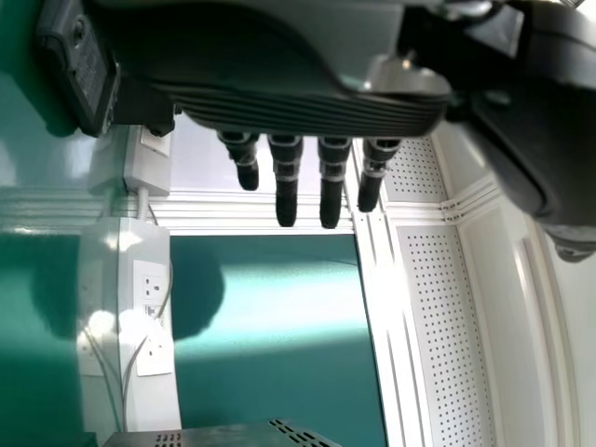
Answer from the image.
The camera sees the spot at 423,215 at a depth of 79.1 cm.
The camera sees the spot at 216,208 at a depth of 61.2 cm.
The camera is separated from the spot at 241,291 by 59.1 cm.
